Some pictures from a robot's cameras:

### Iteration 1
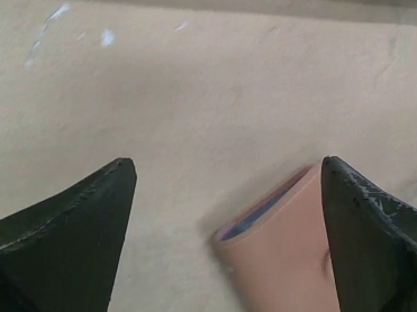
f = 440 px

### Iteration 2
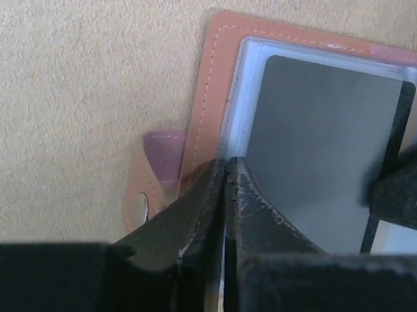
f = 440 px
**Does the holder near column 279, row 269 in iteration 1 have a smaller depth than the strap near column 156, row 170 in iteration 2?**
no

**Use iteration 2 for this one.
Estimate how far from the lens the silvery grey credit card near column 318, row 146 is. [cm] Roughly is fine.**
16 cm

